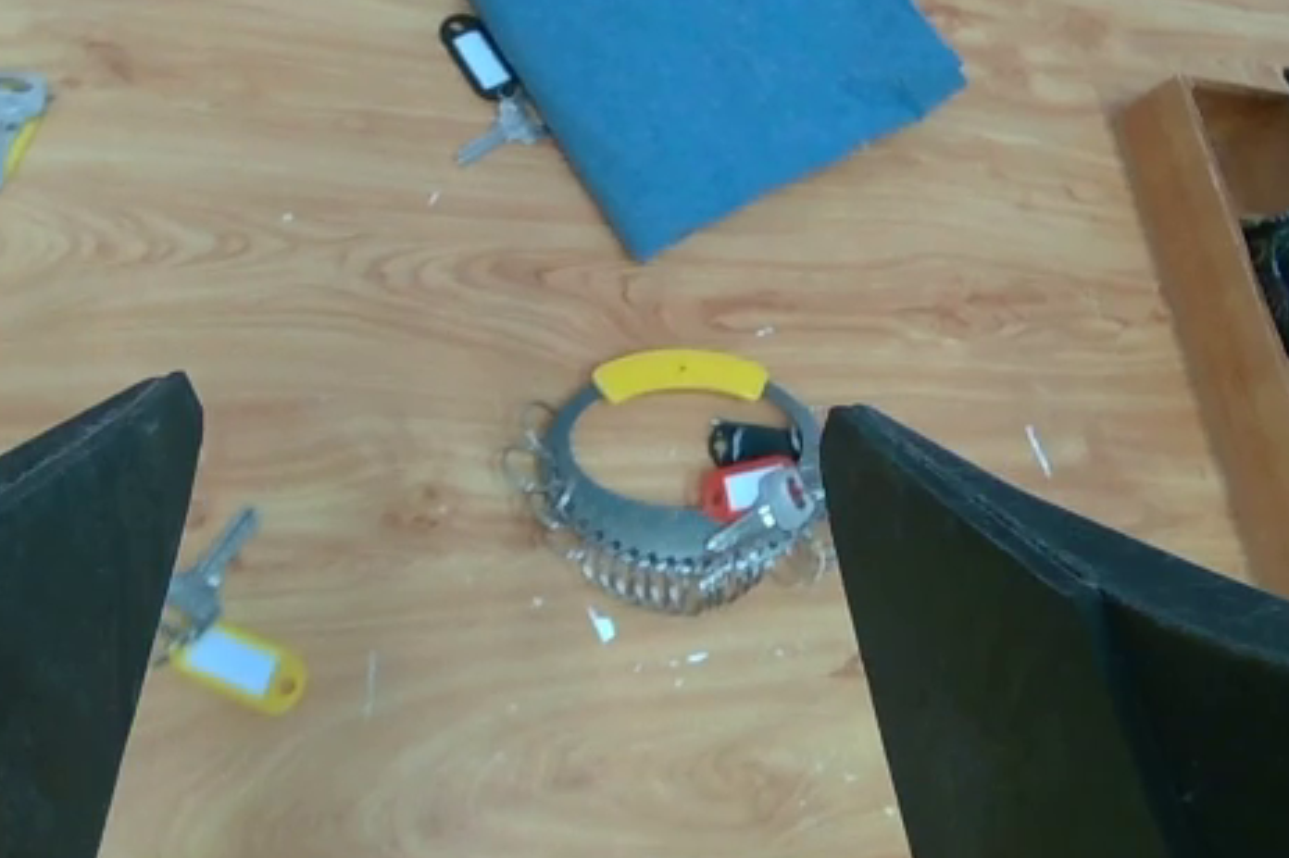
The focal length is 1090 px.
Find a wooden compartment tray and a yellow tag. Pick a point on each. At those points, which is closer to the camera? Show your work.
Wooden compartment tray: pixel (1284, 423), depth ≈ 54.0 cm
Yellow tag: pixel (229, 659), depth ≈ 37.6 cm
Depths: 37.6 < 54.0
Closer: yellow tag
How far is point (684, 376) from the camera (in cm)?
47.4
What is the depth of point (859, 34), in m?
0.570
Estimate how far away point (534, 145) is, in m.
0.504
